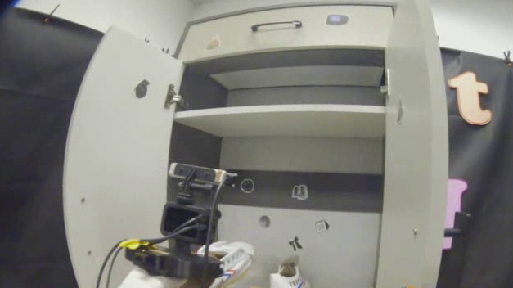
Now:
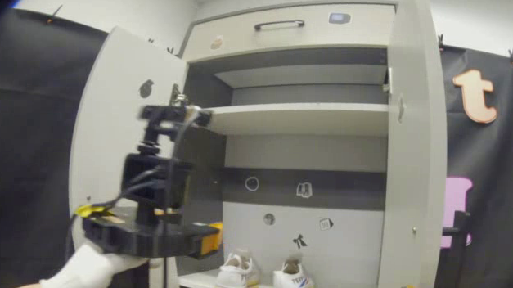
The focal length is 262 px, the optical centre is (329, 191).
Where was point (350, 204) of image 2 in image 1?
[346, 206]
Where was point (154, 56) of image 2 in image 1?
[149, 56]
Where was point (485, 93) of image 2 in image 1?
[480, 95]
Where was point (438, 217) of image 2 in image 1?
[440, 218]
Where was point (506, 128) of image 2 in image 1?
[502, 130]
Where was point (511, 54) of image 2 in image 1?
[506, 56]
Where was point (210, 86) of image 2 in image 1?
[206, 87]
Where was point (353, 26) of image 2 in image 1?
[350, 27]
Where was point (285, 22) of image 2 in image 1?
[283, 23]
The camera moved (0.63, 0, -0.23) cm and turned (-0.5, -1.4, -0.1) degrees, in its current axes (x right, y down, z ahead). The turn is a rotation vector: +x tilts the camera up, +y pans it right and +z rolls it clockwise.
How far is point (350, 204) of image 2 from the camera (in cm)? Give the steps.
In image 1: (346, 206)
Lens distortion: small
Corrected for the turn = (346, 206) rotated by (0.5, 1.4, 0.1) degrees = (352, 204)
Parallax in x = 352 − 350 = 2 px, too small to triangulate
Estimated depth ≈ 67.4 cm
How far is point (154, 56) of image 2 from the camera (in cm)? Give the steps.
In image 1: (149, 56)
Lens distortion: too large to triangulate
Estimated depth ≈ 38.8 cm
